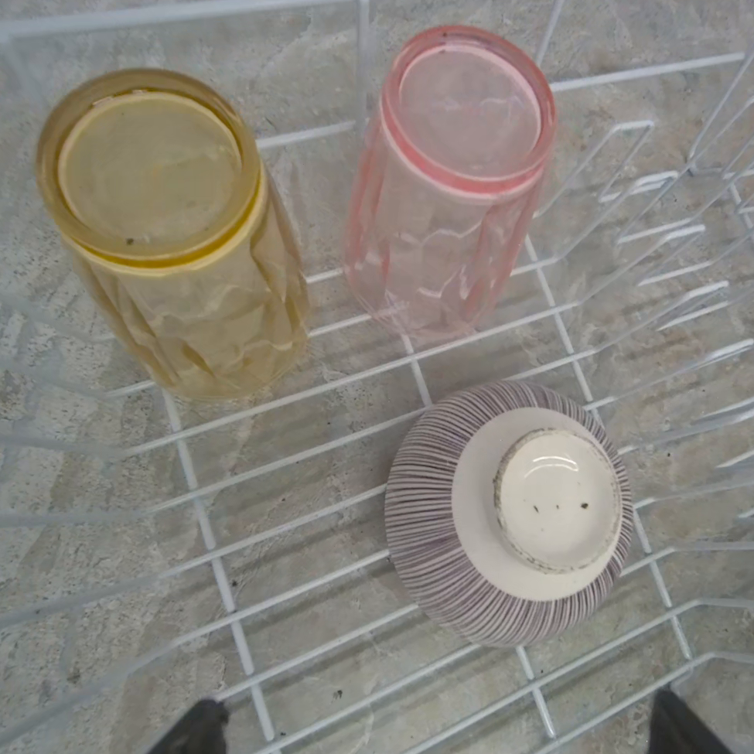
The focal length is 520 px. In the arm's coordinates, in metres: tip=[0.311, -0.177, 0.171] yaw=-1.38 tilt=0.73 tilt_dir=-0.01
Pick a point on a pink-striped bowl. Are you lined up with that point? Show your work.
Pink-striped bowl: pixel (506, 516)
Where the gripper would land if lowered straight down: (363, 636)
Offset right in the image ≈ 0.045 m
Offset up in the image ≈ 0.043 m
Image right, in the arm's axes = (cos(yaw), sin(yaw)) = (cos(-1.38), sin(-1.38)) = (0.190, -0.982)
Image up, in the arm's axes = (-sin(yaw), cos(yaw)) = (0.982, 0.190)
Move = offset right · image right + offset up · image up = 0.045 · (0.190, -0.982) + 0.043 · (0.982, 0.190) = (0.051, -0.036) m
Goal = tip + move = (0.311, -0.177) + (0.051, -0.036) = (0.362, -0.213) m
Distance to move = √(0.051² + (-0.036)²) = 0.062 m
Lined up (within 0.02 m)? 0.062 ≥ 0.02, so no
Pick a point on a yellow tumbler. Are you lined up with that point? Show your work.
Yellow tumbler: pixel (169, 226)
Where the gripper would land if lowered straight down: (363, 636)
Offset right in the image ≈ -0.066 m
Offset up in the image ≈ 0.117 m
Image right, in the arm's axes = (cos(yaw), sin(yaw)) = (cos(-1.38), sin(-1.38)) = (0.190, -0.982)
Image up, in the arm's axes = (-sin(yaw), cos(yaw)) = (0.982, 0.190)
Move = offset right · image right + offset up · image up = -0.066 · (0.190, -0.982) + 0.117 · (0.982, 0.190) = (0.102, 0.087) m
Goal = tip + move = (0.311, -0.177) + (0.102, 0.087) = (0.413, -0.090) m
Distance to move = √(0.102² + 0.087²) = 0.134 m
Lined up (within 0.02 m)? 0.134 ≥ 0.02, so no
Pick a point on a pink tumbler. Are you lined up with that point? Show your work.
Pink tumbler: pixel (450, 178)
Where the gripper would land if lowered straight down: (363, 636)
Offset right in the image ≈ 0.019 m
Offset up in the image ≈ 0.144 m
Image right, in the arm's axes = (cos(yaw), sin(yaw)) = (cos(-1.38), sin(-1.38)) = (0.190, -0.982)
Image up, in the arm's axes = (-sin(yaw), cos(yaw)) = (0.982, 0.190)
Move = offset right · image right + offset up · image up = 0.019 · (0.190, -0.982) + 0.144 · (0.982, 0.190) = (0.145, 0.009) m
Goal = tip + move = (0.311, -0.177) + (0.145, 0.009) = (0.456, -0.168) m
Distance to move = √(0.145² + 0.009²) = 0.145 m
Lined up (within 0.02 m)? 0.145 ≥ 0.02, so no
